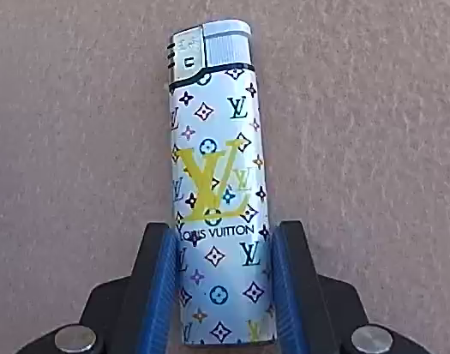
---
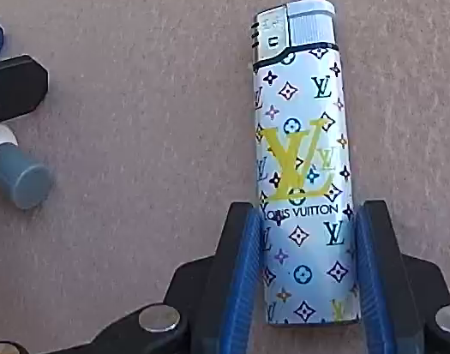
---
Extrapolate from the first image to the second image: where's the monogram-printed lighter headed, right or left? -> Right.
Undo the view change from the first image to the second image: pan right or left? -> Right.
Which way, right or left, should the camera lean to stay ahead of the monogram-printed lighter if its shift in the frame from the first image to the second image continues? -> Right.
